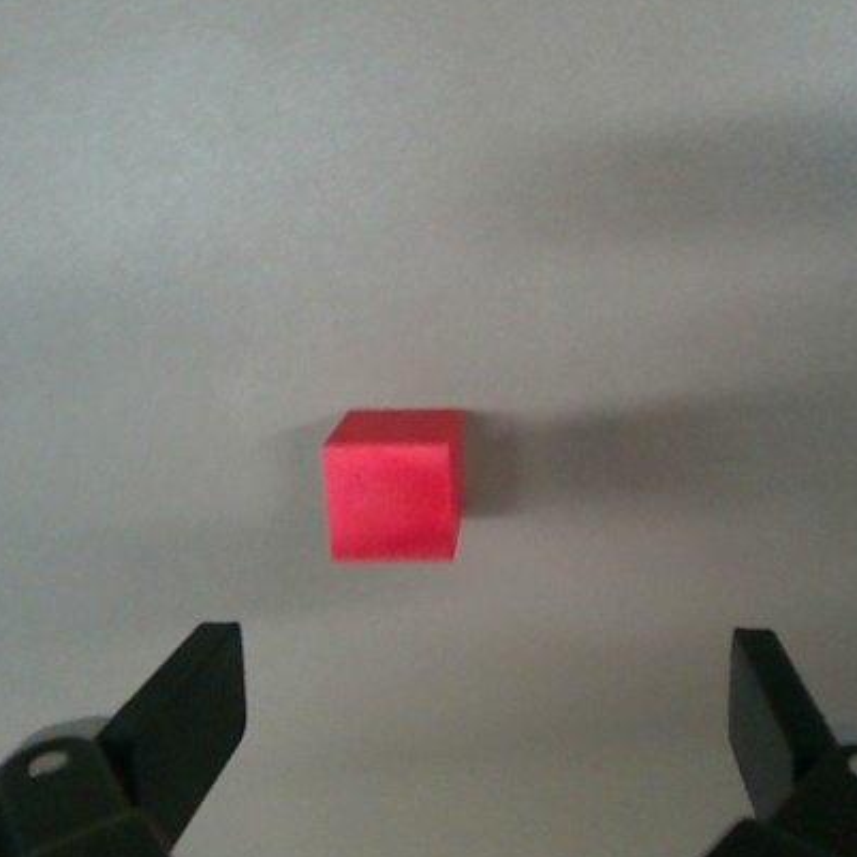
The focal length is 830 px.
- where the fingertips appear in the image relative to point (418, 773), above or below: above
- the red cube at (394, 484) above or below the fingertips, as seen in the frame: above
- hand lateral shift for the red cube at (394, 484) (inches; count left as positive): 1.1
